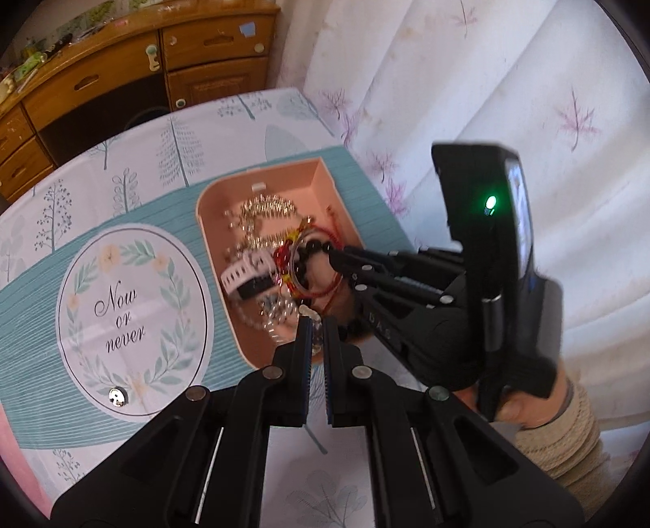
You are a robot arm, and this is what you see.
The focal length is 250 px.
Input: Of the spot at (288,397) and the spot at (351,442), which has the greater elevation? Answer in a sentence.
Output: It's the spot at (288,397).
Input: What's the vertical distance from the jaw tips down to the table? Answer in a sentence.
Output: I'd estimate 10.4 cm.
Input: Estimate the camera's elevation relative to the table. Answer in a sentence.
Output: The camera is at 23.5 cm.
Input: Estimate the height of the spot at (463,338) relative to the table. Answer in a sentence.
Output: It's 15.2 cm up.
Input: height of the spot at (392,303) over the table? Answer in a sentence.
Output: It's 11.7 cm up.
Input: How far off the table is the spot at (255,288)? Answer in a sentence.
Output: Its height is 1.5 cm.
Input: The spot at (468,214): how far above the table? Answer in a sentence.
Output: It's 17.8 cm up.
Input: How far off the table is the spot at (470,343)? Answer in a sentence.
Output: Its height is 15.4 cm.
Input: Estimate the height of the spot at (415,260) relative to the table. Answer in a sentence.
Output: It's 8.8 cm up.
